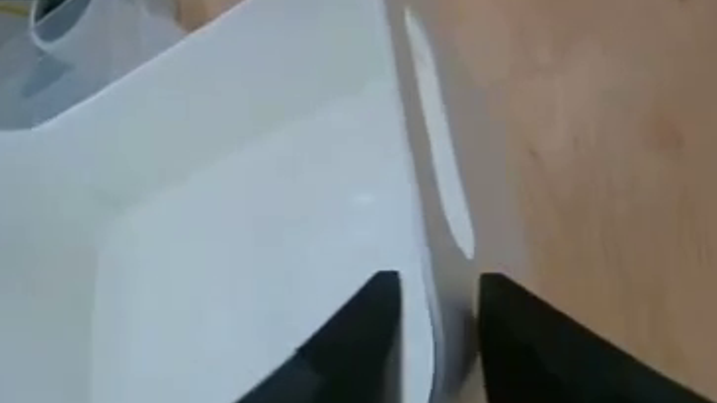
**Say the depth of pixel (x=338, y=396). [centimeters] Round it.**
approx. 7 cm

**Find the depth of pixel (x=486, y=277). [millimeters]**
approx. 105 mm

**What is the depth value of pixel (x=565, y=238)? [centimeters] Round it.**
approx. 31 cm

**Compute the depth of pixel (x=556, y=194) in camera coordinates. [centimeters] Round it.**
approx. 32 cm

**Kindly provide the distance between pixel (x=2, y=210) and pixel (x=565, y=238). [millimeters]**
approx. 250 mm

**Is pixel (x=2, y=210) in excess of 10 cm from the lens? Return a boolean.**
true

